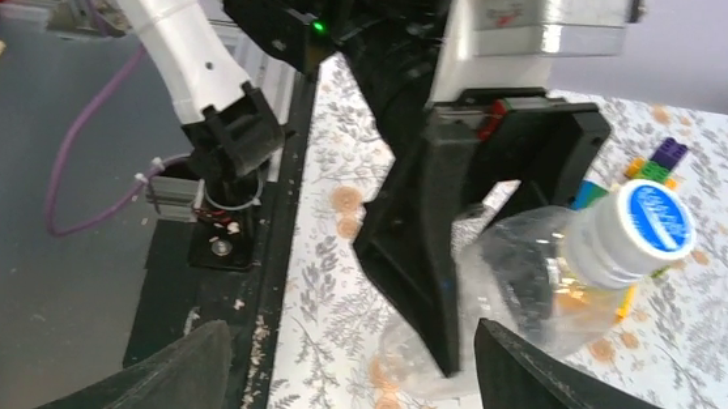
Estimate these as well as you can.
> If the camera had to face away from the cap @ (637, 230), which way would it rotate, left or right?
1: left
2: right
1
> Would nudging the camera rightward bring the cap @ (637, 230) closer to the middle of the view?
1: yes
2: no
1
> If this photo were flipped top-to-bottom, on which side of centre would the bottle @ (553, 269) be: left or right?
1: left
2: right
2
